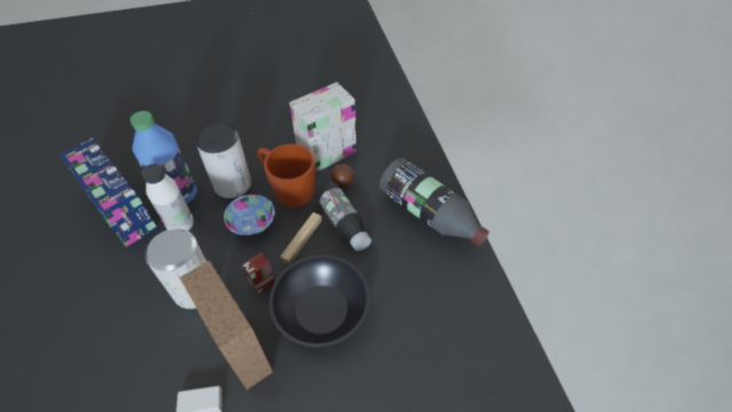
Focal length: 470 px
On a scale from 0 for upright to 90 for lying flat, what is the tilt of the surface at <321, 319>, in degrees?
90°
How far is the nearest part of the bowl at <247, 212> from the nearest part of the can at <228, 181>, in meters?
0.02 metres
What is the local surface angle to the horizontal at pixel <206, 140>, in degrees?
1°
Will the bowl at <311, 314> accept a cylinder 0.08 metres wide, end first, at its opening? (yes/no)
yes
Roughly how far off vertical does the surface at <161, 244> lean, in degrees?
90°
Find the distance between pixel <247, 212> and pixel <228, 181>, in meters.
0.06 metres
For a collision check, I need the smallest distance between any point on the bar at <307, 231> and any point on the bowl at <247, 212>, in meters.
0.05 metres
